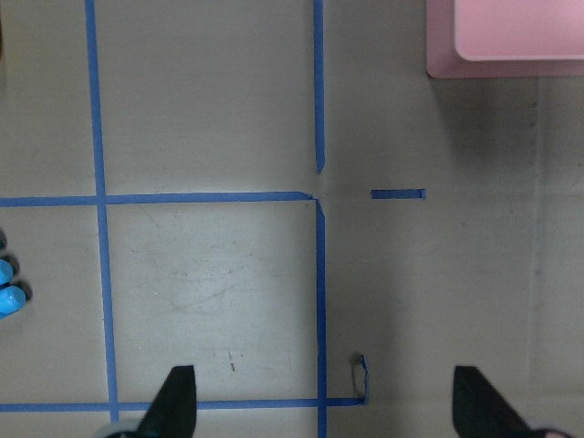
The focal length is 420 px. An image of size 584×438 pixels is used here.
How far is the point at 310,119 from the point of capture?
45.8 cm

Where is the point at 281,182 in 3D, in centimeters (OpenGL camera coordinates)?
(-1.4, 4.3, -46.5)

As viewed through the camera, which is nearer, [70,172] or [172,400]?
[172,400]

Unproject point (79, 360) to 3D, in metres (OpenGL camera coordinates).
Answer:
(-0.245, -0.160, -0.483)

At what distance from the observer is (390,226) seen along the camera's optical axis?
47.1 cm

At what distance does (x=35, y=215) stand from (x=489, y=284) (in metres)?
0.51

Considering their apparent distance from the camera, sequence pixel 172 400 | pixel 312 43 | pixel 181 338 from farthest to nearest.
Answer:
pixel 181 338, pixel 312 43, pixel 172 400

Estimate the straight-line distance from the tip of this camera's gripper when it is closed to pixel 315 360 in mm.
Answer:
342

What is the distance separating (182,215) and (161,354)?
16.2cm

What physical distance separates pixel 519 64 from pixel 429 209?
0.17 metres

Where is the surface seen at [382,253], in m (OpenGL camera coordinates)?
(0.099, -0.036, -0.473)

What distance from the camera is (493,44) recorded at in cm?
44.8

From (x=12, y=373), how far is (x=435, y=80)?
57.7 centimetres

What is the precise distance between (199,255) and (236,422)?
0.20 meters

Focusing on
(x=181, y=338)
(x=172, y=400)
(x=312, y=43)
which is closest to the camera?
(x=172, y=400)

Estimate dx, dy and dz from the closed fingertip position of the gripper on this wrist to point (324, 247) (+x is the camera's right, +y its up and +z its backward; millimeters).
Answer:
(21, 27, -312)

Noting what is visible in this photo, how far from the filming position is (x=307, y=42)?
17.69 inches

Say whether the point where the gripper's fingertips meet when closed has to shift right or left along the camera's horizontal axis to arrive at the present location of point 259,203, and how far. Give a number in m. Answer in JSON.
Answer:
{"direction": "left", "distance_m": 0.051}

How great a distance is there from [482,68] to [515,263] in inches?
8.59

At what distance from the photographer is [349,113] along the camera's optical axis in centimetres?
45.8

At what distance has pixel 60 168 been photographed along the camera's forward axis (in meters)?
0.46

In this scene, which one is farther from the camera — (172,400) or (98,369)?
(98,369)

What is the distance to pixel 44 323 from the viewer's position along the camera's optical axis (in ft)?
1.57

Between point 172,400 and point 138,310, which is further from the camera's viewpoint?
point 138,310

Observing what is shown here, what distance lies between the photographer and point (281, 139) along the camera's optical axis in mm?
460

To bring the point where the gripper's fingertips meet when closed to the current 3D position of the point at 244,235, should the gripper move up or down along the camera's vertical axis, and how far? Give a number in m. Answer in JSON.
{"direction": "up", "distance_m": 0.041}

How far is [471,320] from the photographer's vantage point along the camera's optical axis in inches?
18.97
